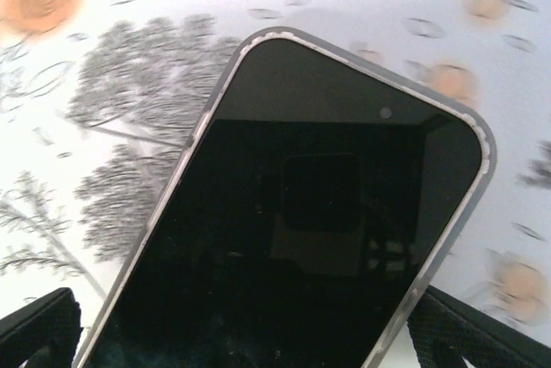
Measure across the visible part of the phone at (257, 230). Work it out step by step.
Real size ~ 7.7 cm
Edge pixels: (168, 185), (411, 308)
Apparent size = sqrt((411 - 168)**2 + (308 - 185)**2) = 272 px
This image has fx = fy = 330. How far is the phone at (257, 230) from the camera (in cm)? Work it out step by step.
Distance from the camera = focal length * real size / apparent size = 330 * 7.7 / 272 = 9.3 cm
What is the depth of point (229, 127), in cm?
9.8
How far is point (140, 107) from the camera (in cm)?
11.2
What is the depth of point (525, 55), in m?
0.09
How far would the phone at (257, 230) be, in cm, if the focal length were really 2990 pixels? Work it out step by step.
Distance from the camera = focal length * real size / apparent size = 2990 * 7.7 / 272 = 84.6 cm
